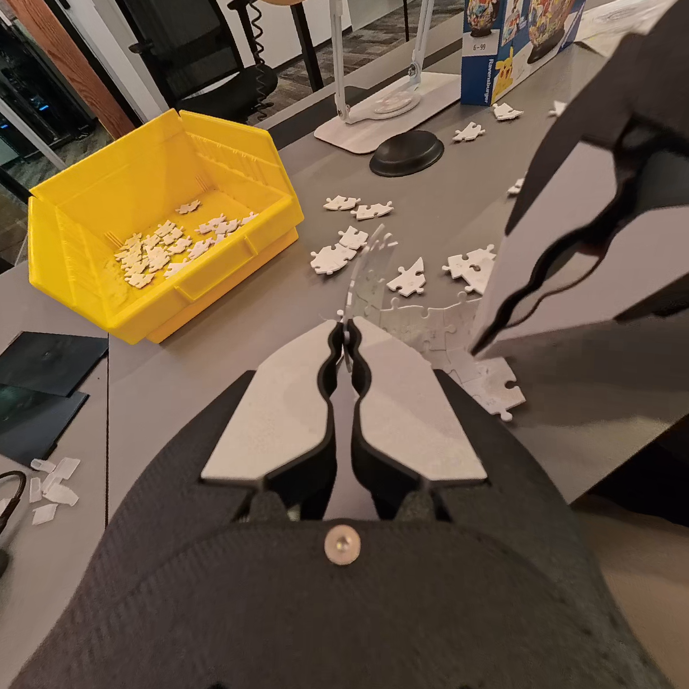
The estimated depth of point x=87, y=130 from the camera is 4489 millimeters.
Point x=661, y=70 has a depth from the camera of 95 millimeters.
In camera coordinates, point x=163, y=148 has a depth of 412 millimeters.
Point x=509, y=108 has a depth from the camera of 355 millimeters.
